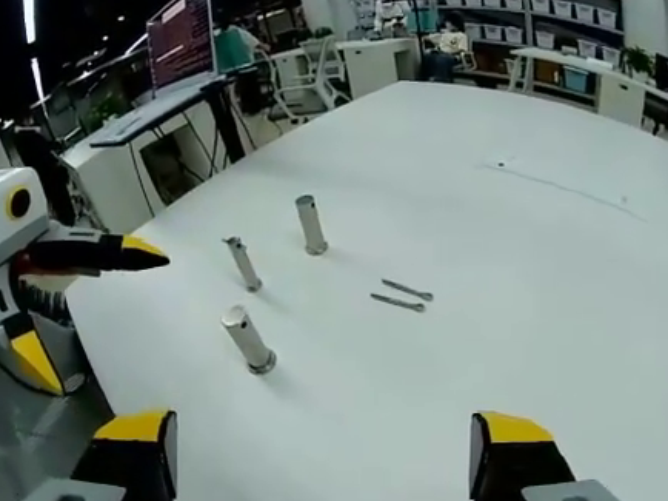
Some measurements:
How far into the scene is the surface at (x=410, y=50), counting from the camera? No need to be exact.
approximately 329 centimeters
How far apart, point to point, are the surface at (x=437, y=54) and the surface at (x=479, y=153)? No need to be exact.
approximately 351 centimeters
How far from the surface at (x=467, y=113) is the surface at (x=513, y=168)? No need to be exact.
approximately 31 centimeters
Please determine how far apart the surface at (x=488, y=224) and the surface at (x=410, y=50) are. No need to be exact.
approximately 383 centimeters
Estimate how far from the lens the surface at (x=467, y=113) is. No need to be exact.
approximately 69 centimeters
